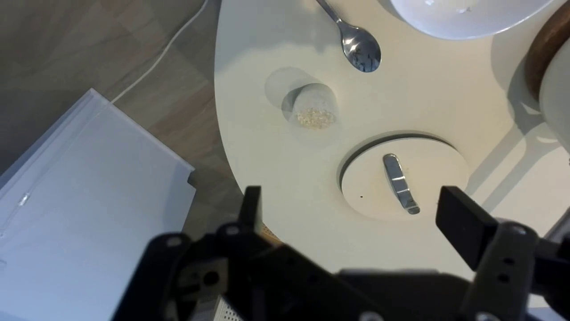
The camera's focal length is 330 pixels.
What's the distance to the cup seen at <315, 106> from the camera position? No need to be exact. 44 cm
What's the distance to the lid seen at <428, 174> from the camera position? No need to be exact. 53 cm
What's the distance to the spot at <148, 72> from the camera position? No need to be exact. 131 cm
